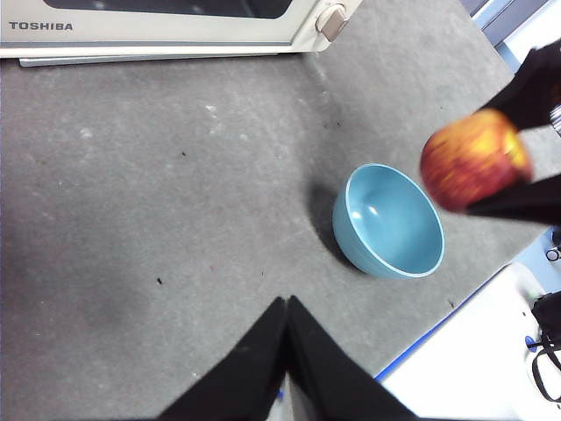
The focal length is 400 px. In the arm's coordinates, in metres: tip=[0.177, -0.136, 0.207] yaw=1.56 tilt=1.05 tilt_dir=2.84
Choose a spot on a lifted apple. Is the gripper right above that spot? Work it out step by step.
Lifted apple: at (474, 159)
Going straight down, the gripper lands at: (160, 410)
Gap right in the image ≈ 0.119 m
Gap up in the image ≈ 0.108 m
Image right, in the arm's axes = (cos(yaw), sin(yaw)) = (cos(1.56), sin(1.56)) = (0.011, 1.000)
Image up, in the arm's axes = (-sin(yaw), cos(yaw)) = (-1.000, 0.011)
Move = gap right × image right + gap up × image up = 0.119 × (0.011, 1.000) + 0.108 × (-1.000, 0.011) = (-0.107, 0.120) m
New position = tip + move = (0.177, -0.136) + (-0.107, 0.120) = (0.070, -0.016) m
Distance to move = √((-0.107)² + 0.120²) = 0.161 m
Lined up (within 0.02 m)? 0.161 ≥ 0.02, so no
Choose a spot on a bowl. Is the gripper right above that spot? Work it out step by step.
Bowl: at (388, 220)
Going straight down, the gripper lands at: (160, 410)
Gap right in the image ≈ 0.214 m
Gap up in the image ≈ 0.203 m
Image right, in the arm's axes = (cos(yaw), sin(yaw)) = (cos(1.56), sin(1.56)) = (0.011, 1.000)
Image up, in the arm's axes = (-sin(yaw), cos(yaw)) = (-1.000, 0.011)
Move = gap right × image right + gap up × image up = 0.214 × (0.011, 1.000) + 0.203 × (-1.000, 0.011) = (-0.201, 0.216) m
New position = tip + move = (0.177, -0.136) + (-0.201, 0.216) = (-0.024, 0.080) m
Distance to move = √((-0.201)² + 0.216²) = 0.295 m
Lined up (within 0.02 m)? 0.295 ≥ 0.02, so no
